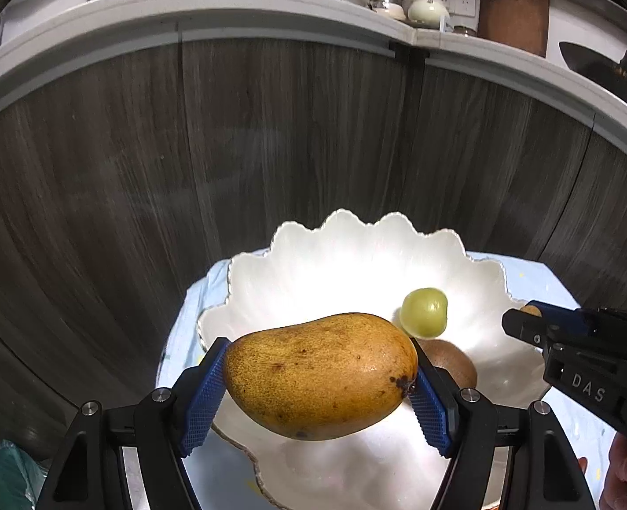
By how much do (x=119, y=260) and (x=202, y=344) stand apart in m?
0.238

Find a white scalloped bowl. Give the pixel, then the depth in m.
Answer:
(273, 253), 0.240 m

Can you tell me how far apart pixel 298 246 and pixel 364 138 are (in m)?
0.336

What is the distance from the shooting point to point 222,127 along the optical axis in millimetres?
304

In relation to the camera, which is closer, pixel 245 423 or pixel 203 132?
pixel 245 423

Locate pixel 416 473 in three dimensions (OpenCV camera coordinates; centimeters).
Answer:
(7.4, 15.4, 13.6)

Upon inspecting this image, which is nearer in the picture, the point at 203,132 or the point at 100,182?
the point at 100,182

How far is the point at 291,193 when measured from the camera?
17.56 inches

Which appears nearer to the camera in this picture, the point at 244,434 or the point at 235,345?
the point at 235,345

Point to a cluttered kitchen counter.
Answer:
[273, 2]

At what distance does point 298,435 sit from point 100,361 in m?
0.450

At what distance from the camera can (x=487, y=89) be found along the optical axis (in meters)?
0.340

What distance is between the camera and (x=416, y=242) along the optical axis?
278 millimetres

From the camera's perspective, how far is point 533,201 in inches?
14.12

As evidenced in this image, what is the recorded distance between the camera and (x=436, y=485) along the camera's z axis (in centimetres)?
11.9

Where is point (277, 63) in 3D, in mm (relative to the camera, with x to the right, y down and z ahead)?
(-48, -258, 297)

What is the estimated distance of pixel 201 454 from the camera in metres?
0.145

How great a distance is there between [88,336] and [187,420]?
0.394 meters

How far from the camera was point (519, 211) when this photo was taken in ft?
1.274

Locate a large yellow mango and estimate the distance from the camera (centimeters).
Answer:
(320, 374), 7.9 centimeters
